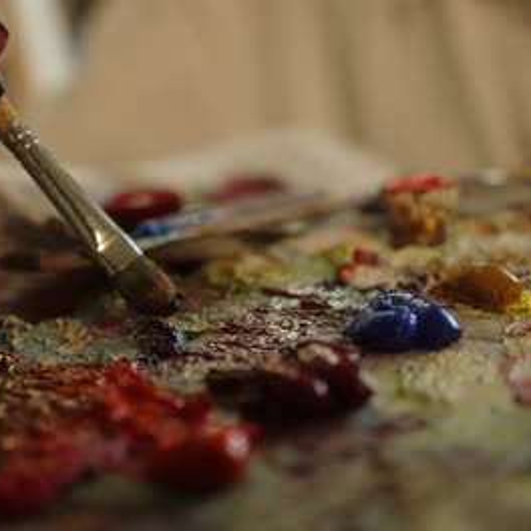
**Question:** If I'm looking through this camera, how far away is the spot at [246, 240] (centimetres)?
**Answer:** 32 cm

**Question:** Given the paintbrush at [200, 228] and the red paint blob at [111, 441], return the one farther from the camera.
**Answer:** The paintbrush

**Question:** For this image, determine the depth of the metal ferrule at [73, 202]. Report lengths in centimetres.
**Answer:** 27 cm

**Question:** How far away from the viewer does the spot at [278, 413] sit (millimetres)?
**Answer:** 203 mm

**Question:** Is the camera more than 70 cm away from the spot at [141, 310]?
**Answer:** No

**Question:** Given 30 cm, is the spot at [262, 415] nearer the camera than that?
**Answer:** Yes

